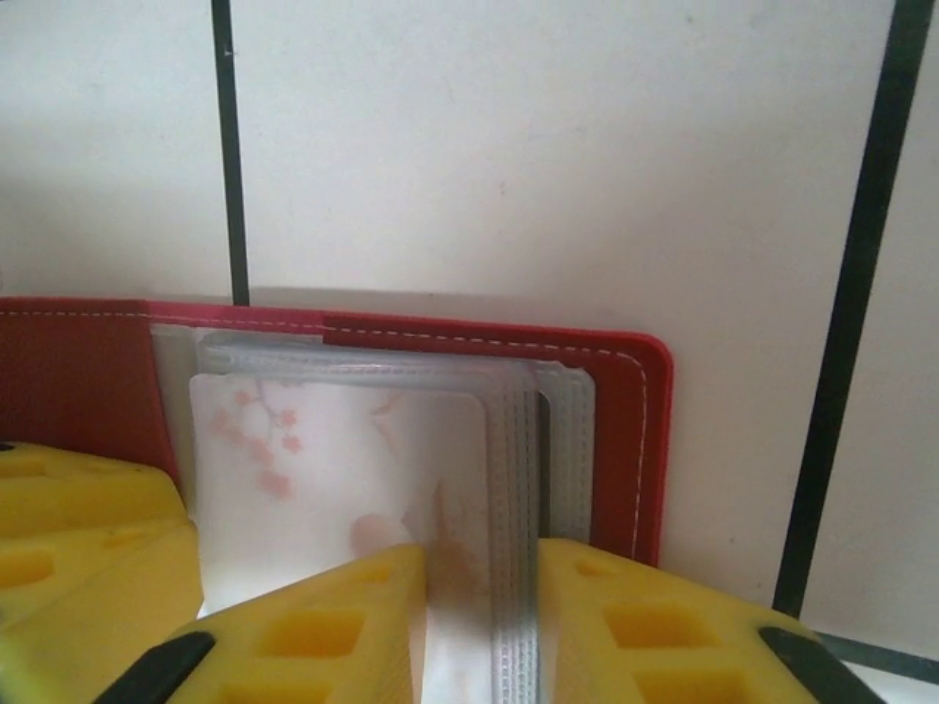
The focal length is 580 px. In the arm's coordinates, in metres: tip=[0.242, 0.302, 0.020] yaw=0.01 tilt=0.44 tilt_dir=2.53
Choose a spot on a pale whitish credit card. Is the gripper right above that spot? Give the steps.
Pale whitish credit card: at (339, 470)
Going straight down, the gripper lands at: (481, 572)
Error right in the image ≈ -0.023 m
Error up in the image ≈ 0.016 m
Image right, in the arm's axes = (cos(yaw), sin(yaw)) = (cos(0.01), sin(0.01)) = (1.000, 0.010)
Image up, in the arm's axes = (-sin(yaw), cos(yaw)) = (-0.010, 1.000)
Move = error right · image right + error up · image up = -0.023 · (1.000, 0.010) + 0.016 · (-0.010, 1.000) = (-0.023, 0.016) m
New position = tip + move = (0.242, 0.302) + (-0.023, 0.016) = (0.219, 0.318) m
Length of the move = √((-0.023)² + 0.016²) = 0.028 m
Lined up (within 0.02 m)? 0.028 ≥ 0.02, so no
